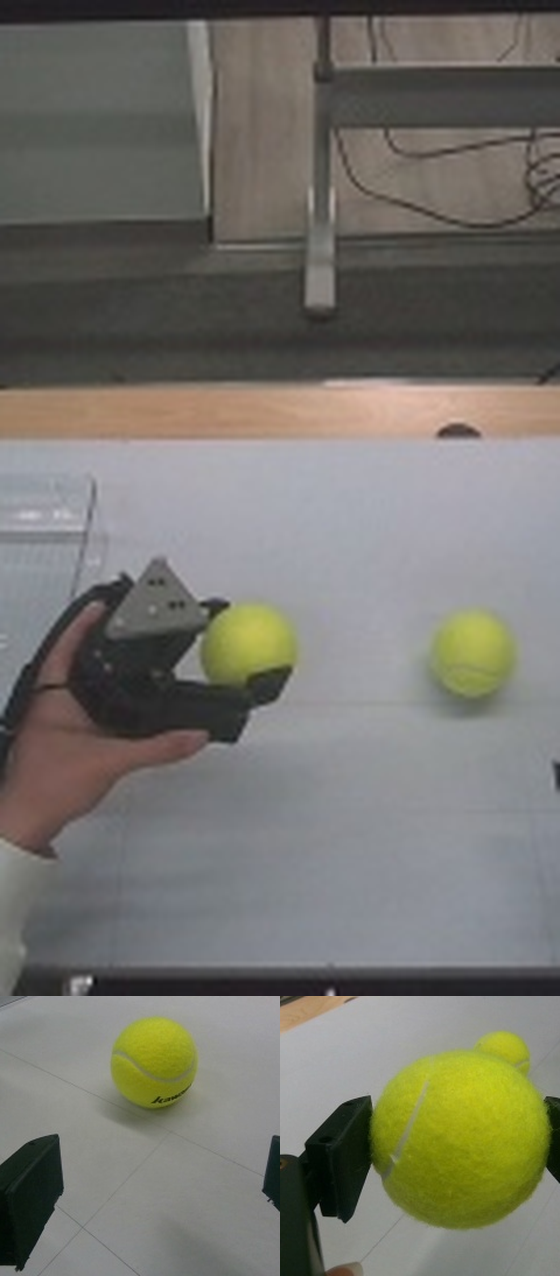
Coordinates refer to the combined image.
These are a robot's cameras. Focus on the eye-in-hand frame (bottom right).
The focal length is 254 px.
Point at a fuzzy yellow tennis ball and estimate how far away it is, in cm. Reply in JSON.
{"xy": [461, 1137], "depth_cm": 7.9}
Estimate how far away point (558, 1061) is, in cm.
34.5
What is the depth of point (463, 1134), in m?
0.079
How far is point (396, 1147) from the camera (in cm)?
8.5
